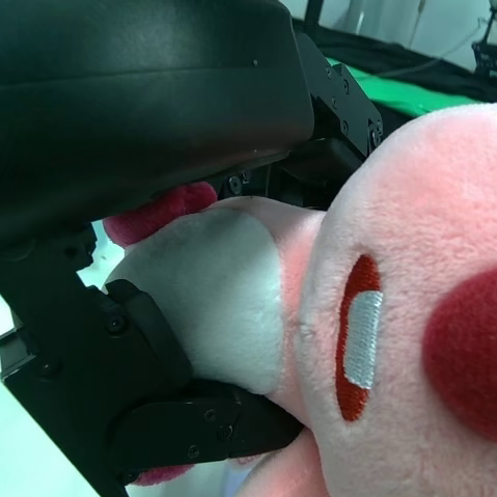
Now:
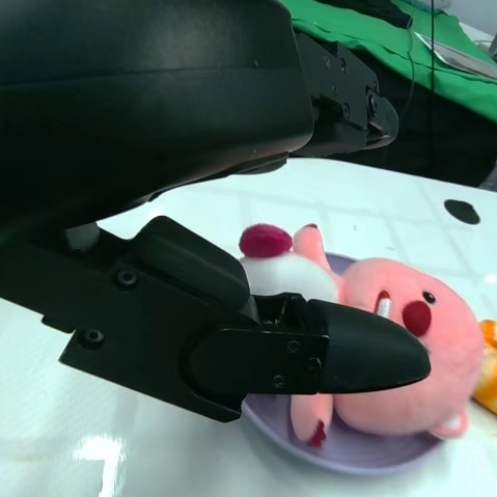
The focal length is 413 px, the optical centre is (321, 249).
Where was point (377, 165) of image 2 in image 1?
hidden
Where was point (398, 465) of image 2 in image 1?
out of view
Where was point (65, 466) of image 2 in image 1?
out of view
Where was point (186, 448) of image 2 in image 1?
out of view
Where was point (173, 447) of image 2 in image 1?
out of view
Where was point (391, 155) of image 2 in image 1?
out of view
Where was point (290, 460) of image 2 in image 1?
out of view
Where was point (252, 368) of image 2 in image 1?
on the gripper
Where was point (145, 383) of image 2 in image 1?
on the gripper
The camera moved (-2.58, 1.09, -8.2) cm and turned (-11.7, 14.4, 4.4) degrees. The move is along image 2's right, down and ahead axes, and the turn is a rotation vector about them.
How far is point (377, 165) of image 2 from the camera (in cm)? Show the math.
In image 1: hidden, so can't triangulate
Depth ≈ 90.7 cm
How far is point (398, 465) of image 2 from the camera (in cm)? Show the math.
In image 1: out of view, so can't triangulate
Depth ≈ 26.1 cm
